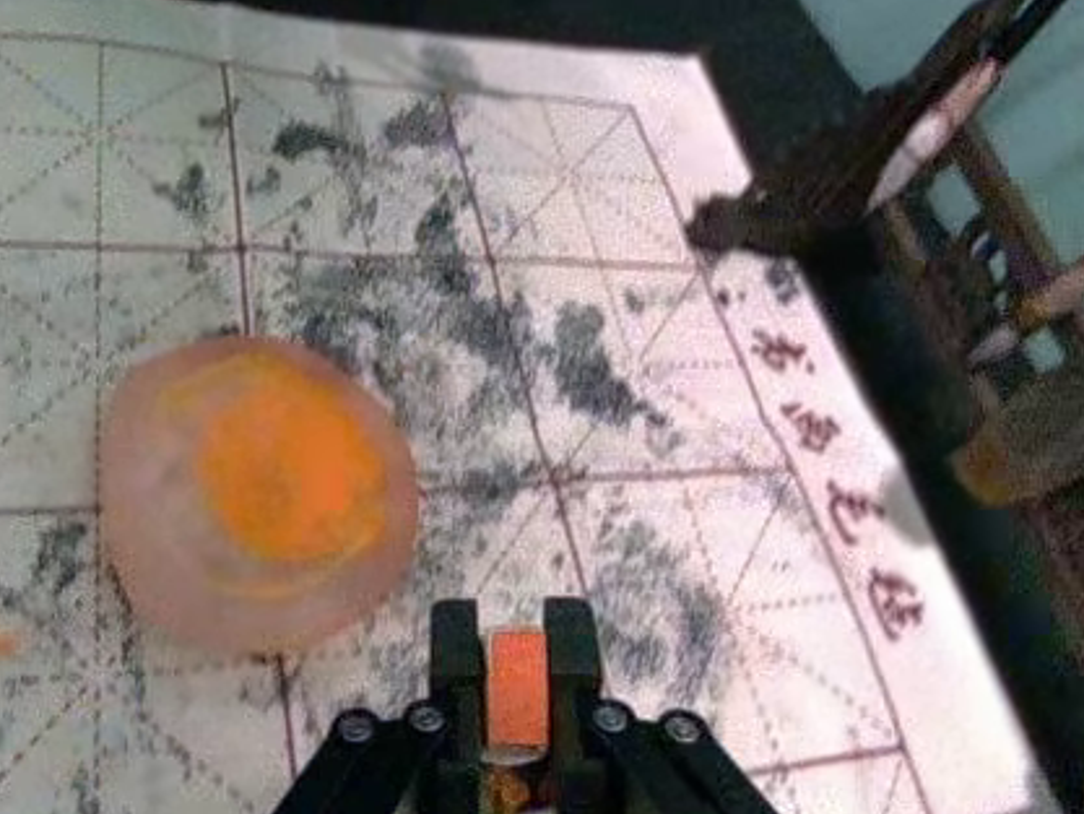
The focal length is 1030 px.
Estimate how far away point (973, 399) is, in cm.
35.7
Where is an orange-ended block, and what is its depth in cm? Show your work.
Position in the image: (516, 690)
Edges: (517, 630), (517, 747)
Size in pixels = 747 - 630 = 117 px
Real size ~ 1.7 cm
Distance = focal length * real size / size in pixels = 1030 * 1.7 / 117 = 15.0 cm
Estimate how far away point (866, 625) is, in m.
0.354
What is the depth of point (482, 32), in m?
0.500
